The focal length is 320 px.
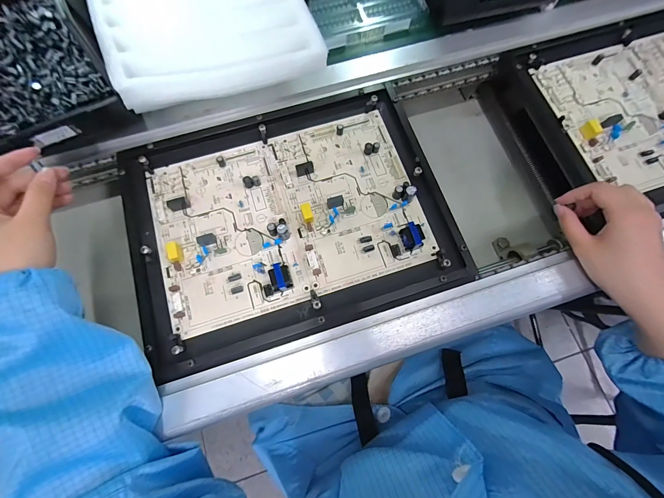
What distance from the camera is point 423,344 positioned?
0.314 metres

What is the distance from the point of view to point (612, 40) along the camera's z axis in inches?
16.91

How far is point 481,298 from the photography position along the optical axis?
0.324 metres

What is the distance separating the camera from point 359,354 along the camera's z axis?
310mm

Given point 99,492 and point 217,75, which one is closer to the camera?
point 99,492

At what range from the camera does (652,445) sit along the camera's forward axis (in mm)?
305

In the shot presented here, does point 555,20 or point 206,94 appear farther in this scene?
point 555,20

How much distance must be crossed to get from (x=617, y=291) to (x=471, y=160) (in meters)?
0.279

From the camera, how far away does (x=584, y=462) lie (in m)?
0.223

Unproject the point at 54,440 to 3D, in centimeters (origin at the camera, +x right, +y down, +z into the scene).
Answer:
(-19.4, 13.4, 22.4)

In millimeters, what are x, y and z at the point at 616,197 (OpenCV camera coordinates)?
(268, -48, 302)

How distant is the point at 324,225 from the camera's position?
35.7 cm

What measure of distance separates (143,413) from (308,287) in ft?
0.590

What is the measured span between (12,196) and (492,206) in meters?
0.550

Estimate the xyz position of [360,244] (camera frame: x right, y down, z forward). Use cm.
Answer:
(3.1, -0.5, 35.1)

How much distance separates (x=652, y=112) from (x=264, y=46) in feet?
1.564

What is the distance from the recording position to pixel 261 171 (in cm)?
37.6

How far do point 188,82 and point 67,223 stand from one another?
0.282 metres

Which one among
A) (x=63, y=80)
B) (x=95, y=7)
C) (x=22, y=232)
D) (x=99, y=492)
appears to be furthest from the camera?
(x=63, y=80)

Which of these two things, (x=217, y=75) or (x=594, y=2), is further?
(x=594, y=2)

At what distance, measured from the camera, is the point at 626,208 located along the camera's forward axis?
29.6 centimetres

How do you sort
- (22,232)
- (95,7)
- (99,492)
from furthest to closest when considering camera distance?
1. (95,7)
2. (22,232)
3. (99,492)

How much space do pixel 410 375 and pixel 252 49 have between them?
0.443 m
